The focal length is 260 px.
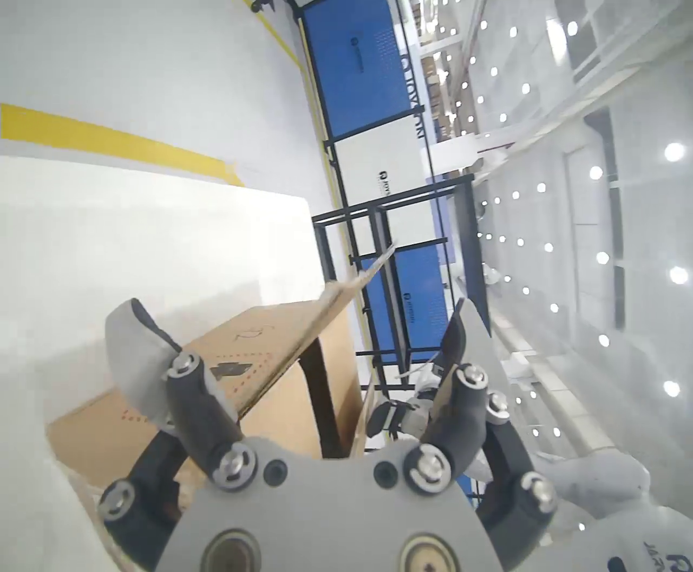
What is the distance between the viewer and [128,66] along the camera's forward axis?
0.874 metres

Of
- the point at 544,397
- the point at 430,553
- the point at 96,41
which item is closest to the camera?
the point at 430,553

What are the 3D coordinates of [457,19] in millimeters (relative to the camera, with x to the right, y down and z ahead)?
(2033, -4383, 3816)

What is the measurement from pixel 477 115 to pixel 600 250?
2992 mm

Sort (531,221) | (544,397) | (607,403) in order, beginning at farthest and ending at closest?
(531,221) > (544,397) > (607,403)

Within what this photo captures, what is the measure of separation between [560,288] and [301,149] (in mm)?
4846

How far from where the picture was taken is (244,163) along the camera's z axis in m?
1.513

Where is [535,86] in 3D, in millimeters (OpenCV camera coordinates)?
(3286, -3277, 3837)

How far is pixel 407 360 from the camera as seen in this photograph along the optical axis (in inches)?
48.16

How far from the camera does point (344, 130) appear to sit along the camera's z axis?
2.854m

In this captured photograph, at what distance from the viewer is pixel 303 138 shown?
2.439 metres

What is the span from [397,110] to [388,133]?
0.757 ft

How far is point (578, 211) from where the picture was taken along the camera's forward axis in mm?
4002

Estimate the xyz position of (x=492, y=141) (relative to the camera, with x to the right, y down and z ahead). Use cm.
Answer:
(277.1, -257.6, 429.7)

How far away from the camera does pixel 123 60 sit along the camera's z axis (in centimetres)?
85.5

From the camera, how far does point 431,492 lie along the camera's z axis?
5.0cm

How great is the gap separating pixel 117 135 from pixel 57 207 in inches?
35.85

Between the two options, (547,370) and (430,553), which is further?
(547,370)

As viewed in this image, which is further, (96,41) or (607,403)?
(607,403)

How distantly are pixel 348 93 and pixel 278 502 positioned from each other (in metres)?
3.462

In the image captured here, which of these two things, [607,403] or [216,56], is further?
[607,403]

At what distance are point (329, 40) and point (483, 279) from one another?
10.563ft

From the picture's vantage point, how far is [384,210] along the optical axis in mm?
1165
